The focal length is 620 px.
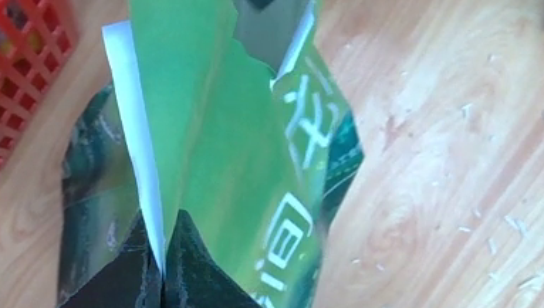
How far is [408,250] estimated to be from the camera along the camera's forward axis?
0.42 meters

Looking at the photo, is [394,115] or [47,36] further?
[394,115]

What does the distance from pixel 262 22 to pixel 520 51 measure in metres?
0.28

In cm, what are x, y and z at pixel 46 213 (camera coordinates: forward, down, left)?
(40.2, 4.1, 15.4)

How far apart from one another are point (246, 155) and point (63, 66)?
0.26 metres

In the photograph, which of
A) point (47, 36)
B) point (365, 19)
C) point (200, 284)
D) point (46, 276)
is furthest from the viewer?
point (365, 19)

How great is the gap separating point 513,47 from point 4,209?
35.8cm

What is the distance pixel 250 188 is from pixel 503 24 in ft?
1.03

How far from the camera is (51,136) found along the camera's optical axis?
1.328 feet

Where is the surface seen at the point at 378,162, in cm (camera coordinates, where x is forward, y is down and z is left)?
(42.1, 0.6, -6.8)

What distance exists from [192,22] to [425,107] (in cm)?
31.0

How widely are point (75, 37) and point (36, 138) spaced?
3.00 inches

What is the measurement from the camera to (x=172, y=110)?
129 mm

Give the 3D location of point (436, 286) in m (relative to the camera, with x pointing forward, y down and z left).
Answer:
(0.419, 0.085, -0.104)

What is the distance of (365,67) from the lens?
1.394 ft

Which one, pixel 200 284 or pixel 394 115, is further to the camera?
pixel 394 115

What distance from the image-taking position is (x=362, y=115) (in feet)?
1.39

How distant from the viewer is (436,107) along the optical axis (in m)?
0.43

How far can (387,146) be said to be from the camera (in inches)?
16.64

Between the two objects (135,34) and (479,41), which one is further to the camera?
(479,41)

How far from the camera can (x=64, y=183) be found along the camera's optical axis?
399mm

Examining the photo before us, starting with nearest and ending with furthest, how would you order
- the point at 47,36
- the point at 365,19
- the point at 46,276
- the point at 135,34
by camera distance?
the point at 135,34 < the point at 47,36 < the point at 46,276 < the point at 365,19

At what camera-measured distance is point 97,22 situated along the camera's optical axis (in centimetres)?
41.3
